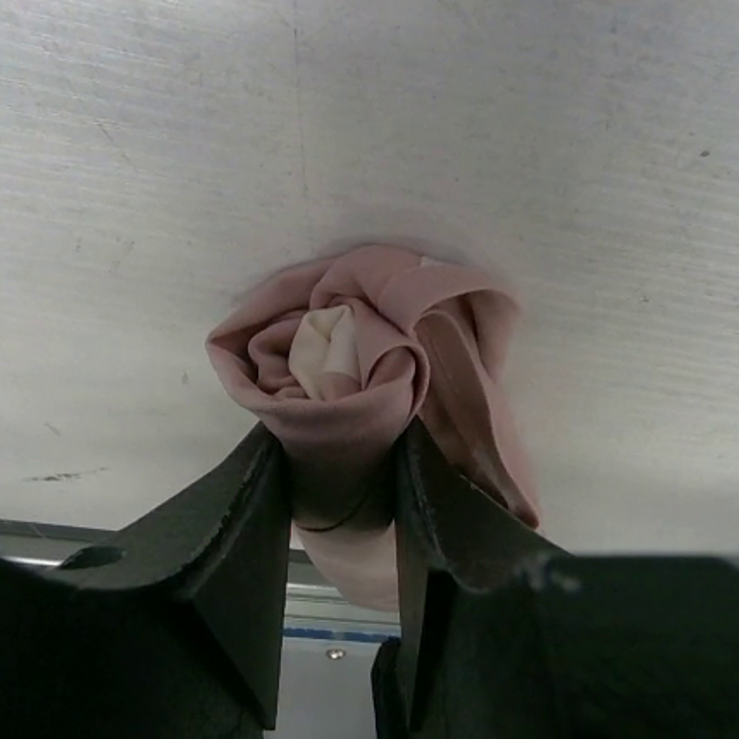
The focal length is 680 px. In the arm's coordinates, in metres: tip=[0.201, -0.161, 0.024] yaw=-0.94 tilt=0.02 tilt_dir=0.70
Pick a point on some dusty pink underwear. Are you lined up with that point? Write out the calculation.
Dusty pink underwear: pixel (360, 347)
Spot straight below the gripper: (349, 423)
Gap right in the picture ~ 0.003 m
Gap up in the picture ~ 0.029 m
Picture right, in the arm's axes = (cos(yaw), sin(yaw)) = (cos(-0.94), sin(-0.94)) = (0.590, -0.808)
Picture up, in the arm's axes = (-sin(yaw), cos(yaw)) = (0.808, 0.590)
Move = gap right * picture right + gap up * picture up = 0.003 * (0.590, -0.808) + 0.029 * (0.808, 0.590) = (0.025, 0.015) m
Target = tip + move = (0.201, -0.161) + (0.025, 0.015) = (0.226, -0.146) m
Distance to move = sqrt(0.025**2 + 0.015**2) = 0.029 m
Lined up (within 0.02 m)? 0.029 >= 0.02, so no
